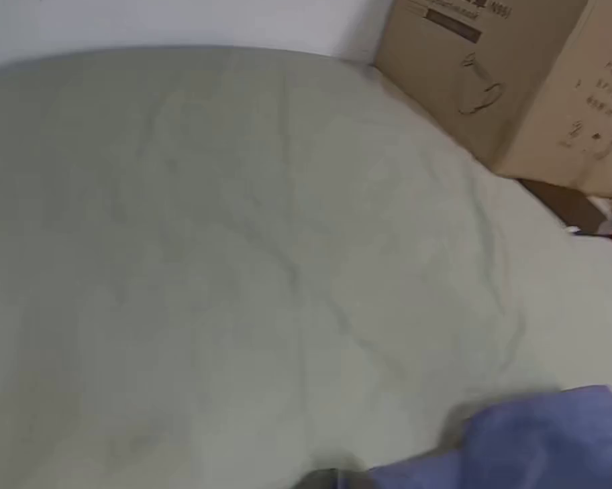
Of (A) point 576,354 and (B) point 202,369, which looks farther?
(A) point 576,354

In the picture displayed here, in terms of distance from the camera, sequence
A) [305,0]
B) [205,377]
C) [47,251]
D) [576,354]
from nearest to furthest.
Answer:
1. [205,377]
2. [47,251]
3. [576,354]
4. [305,0]

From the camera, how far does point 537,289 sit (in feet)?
1.327

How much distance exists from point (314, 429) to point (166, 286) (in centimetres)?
16.4

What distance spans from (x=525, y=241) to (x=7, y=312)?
1.975ft

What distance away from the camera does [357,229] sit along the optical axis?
40.5cm

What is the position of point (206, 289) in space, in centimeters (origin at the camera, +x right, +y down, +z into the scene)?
(-8.2, 3.5, 30.5)

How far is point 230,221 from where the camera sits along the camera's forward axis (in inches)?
14.72

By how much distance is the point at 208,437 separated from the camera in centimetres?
21.5

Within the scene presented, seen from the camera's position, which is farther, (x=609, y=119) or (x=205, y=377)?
(x=609, y=119)

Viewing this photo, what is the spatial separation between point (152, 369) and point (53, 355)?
3.12 inches

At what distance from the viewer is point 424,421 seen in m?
0.250

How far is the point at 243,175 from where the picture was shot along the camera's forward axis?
17.30 inches

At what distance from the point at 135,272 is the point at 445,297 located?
287 mm

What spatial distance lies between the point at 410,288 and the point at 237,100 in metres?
0.436

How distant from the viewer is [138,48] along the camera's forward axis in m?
0.790

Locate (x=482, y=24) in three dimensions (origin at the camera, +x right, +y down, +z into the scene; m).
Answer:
(0.332, -0.456, 0.635)

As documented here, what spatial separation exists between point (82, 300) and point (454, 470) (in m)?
0.305

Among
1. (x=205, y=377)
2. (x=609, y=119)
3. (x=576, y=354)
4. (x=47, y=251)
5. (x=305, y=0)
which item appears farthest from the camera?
(x=305, y=0)

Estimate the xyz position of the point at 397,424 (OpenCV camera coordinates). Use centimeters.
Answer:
(6.5, 12.8, 24.4)

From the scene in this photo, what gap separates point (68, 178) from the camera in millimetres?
384

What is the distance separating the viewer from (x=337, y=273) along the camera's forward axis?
0.349 metres

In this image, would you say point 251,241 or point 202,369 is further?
point 251,241
